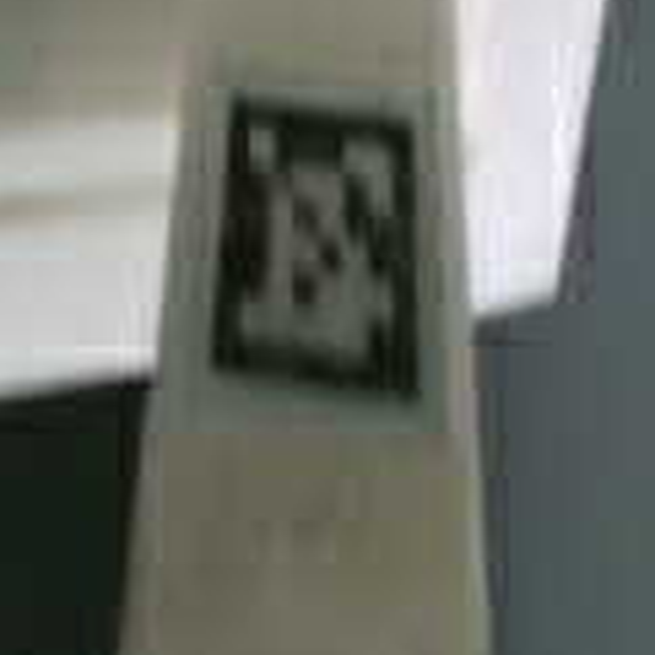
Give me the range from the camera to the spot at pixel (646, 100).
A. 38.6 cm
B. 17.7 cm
B. 17.7 cm
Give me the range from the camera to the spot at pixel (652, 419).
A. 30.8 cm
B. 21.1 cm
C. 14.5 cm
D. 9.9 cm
B. 21.1 cm
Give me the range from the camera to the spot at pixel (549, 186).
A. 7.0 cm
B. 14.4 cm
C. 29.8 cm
B. 14.4 cm
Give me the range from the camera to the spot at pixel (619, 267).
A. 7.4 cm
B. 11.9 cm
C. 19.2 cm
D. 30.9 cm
C. 19.2 cm
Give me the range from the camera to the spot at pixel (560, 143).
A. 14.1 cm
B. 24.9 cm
A. 14.1 cm
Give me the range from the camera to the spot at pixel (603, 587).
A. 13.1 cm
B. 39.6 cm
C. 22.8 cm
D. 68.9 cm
C. 22.8 cm
